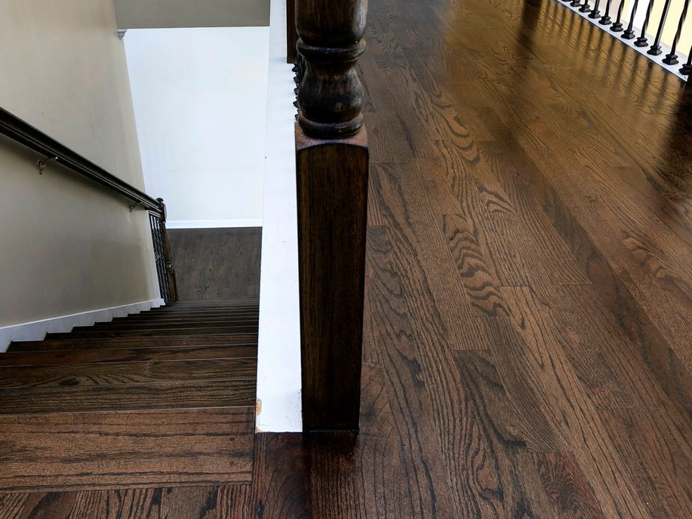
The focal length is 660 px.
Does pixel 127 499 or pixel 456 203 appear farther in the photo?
pixel 456 203

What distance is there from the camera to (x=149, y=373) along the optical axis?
5.90ft

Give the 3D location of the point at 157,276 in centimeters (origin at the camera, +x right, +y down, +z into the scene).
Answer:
(-140, 11, 483)

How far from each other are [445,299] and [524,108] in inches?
38.9

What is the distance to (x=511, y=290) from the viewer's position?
131 cm

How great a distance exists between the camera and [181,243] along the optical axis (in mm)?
5934

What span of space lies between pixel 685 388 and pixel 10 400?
1304 mm

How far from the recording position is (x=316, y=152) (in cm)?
78

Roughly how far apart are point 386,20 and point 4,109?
160 centimetres

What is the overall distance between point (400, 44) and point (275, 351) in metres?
1.75

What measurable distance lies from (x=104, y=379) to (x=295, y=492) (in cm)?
95

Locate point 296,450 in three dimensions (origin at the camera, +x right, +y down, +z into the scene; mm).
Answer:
(-74, 273, 985)

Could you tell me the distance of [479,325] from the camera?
4.02ft

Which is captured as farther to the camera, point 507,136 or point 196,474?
point 507,136

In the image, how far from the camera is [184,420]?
40.5 inches

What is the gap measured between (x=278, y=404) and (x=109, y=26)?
3.31 metres

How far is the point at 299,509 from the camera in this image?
2.98ft

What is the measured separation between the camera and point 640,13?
583 centimetres

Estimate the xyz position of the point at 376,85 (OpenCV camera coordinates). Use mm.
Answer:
(98, -588, 2185)

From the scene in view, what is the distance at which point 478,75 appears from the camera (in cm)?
228

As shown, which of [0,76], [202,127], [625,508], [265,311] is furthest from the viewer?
[202,127]

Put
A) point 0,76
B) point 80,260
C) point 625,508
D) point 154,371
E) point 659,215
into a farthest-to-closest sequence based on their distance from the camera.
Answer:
point 80,260 → point 0,76 → point 154,371 → point 659,215 → point 625,508
